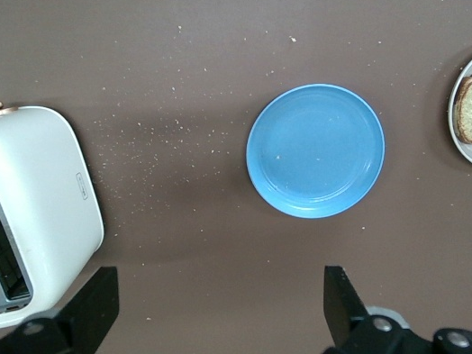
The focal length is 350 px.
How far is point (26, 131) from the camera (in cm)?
38.8
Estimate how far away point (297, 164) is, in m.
0.516
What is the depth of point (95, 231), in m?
0.482
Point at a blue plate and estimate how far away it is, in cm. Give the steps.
Pixel: (316, 147)
Edge pixels: (247, 150), (384, 150)
Size in the image = 384 - 247 = 137 px
True size ~ 19.7 cm
Depth = focal length * true size / size in the image = 350 * 19.7 / 137 = 50.3 cm
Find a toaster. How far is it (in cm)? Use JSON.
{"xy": [28, 216], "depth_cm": 35.3}
